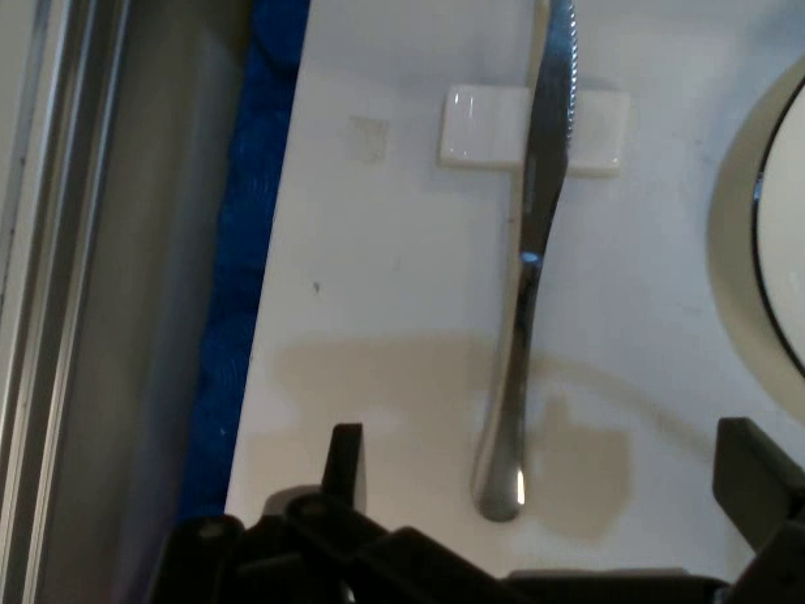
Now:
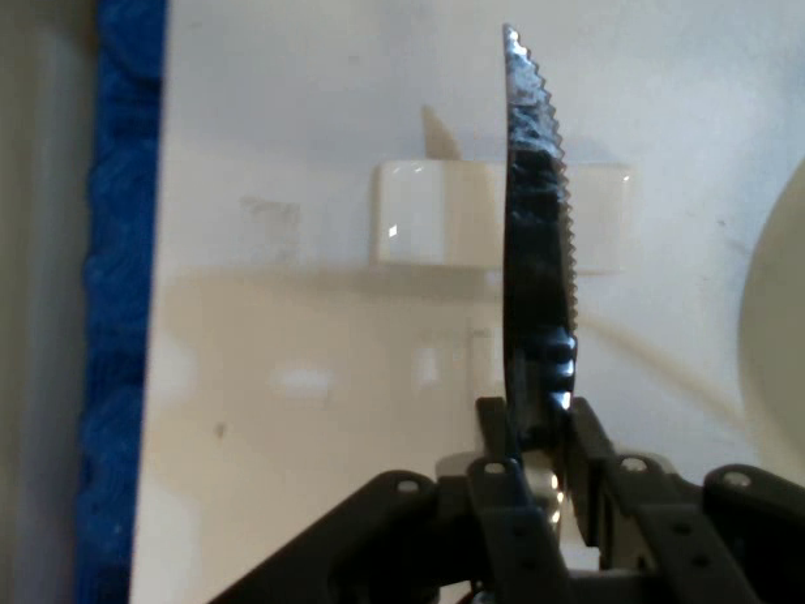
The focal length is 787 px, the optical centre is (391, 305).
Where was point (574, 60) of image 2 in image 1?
[595, 21]
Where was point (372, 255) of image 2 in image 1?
[437, 157]
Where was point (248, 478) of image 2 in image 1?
[336, 321]
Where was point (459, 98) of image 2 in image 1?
[510, 47]
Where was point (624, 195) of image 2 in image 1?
[621, 114]
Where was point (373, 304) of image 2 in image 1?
[436, 196]
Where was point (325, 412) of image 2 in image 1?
[395, 275]
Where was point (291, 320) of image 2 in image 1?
[376, 205]
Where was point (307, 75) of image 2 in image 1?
[402, 28]
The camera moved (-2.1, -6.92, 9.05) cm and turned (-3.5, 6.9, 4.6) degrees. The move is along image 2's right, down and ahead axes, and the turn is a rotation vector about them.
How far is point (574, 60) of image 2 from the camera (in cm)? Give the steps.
In image 1: (595, 21)
Lens distortion: small
Without the rotation = (595, 21) rotated by (3.5, -6.9, -4.6) degrees = (475, -40)
Parallax in y = -40 - 60 = -100 px
Pixels from centre = -40 - 305 = -345 px
Depth = (focal length · move down - pixels from centre · move ahead) / parallax = (787 · (-6.92) - (-345) · 9.05) / (-100) = (-5446.04 - (-3122.25)) / (-100) = -2323.79 / (-100) = 23.2 cm
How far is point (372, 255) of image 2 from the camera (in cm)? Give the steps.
In image 1: (437, 157)
Lens distortion: small
Without the rotation = (437, 157) rotated by (3.5, -6.9, -4.6) degrees = (328, 107)
Parallax in y = 107 - 255 = -148 px
Pixels from centre = 107 - 305 = -198 px
Depth = (focal length · move down - pixels from centre · move ahead) / parallax = (787 · (-6.92) - (-198) · 9.05) / (-148) = (-5446.04 - (-1791.9)) / (-148) = -3654.14 / (-148) = 24.7 cm
